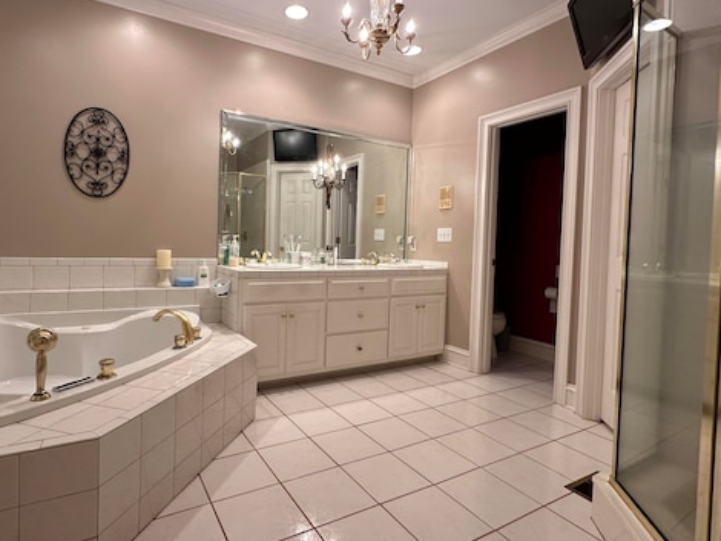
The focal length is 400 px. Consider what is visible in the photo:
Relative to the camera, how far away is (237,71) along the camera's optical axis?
9.59 ft

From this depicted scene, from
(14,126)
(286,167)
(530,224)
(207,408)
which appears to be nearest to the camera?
(207,408)

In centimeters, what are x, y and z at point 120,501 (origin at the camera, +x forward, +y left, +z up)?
(126, 80, -77)

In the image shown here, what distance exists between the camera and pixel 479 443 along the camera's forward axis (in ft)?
7.46

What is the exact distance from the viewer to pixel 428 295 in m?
3.54

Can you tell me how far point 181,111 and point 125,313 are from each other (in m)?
1.49

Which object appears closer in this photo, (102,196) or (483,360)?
(102,196)

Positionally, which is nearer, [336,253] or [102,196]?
[102,196]

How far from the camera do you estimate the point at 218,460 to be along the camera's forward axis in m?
1.86

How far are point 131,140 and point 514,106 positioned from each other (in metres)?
2.81

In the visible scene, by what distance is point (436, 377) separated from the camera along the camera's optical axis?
131 inches

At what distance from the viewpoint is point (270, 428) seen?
2.23 m

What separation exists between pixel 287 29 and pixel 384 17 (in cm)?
132

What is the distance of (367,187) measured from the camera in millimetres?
3698

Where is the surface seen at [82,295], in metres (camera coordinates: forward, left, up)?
(2.33, 1.78, -0.16)

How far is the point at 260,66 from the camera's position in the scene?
3.02 m

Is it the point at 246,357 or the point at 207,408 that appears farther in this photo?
the point at 246,357

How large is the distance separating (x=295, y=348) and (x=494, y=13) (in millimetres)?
2768

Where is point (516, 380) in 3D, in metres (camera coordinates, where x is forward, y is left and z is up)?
(3.41, -1.20, -0.87)

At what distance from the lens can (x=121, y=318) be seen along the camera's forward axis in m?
2.42

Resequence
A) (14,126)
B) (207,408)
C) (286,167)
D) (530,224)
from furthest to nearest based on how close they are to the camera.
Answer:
(530,224) → (286,167) → (14,126) → (207,408)

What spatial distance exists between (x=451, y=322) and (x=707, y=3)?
2.66 metres

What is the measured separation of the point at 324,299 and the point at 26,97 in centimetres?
233
